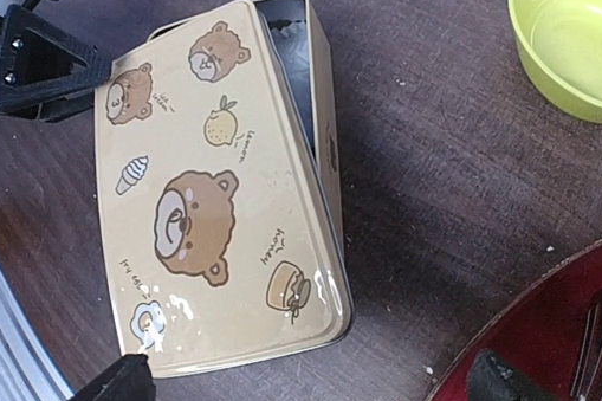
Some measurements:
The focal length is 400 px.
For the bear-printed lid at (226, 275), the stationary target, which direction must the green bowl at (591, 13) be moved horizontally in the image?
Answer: left
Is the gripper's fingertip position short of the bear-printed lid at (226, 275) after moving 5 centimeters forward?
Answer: yes
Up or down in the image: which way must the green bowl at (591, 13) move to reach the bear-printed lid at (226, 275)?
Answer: down
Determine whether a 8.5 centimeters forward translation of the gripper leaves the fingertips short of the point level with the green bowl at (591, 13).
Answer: yes
